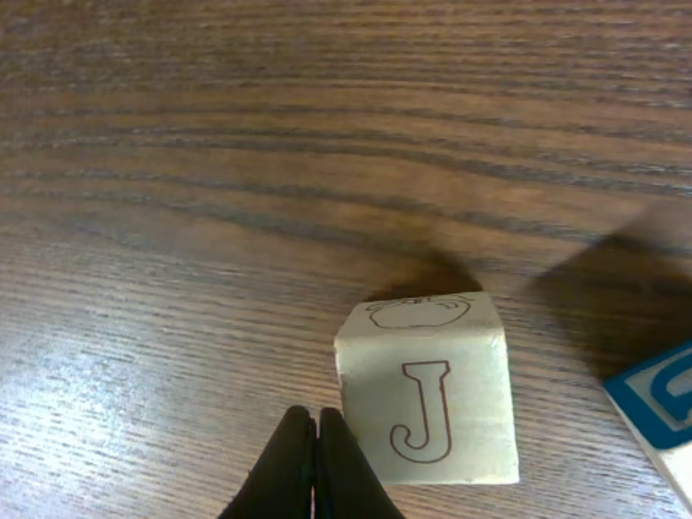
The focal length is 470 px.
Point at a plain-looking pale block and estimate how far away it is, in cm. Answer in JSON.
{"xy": [422, 349], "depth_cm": 8.6}
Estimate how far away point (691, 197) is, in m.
0.095
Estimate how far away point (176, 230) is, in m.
0.126
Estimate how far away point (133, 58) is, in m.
0.122
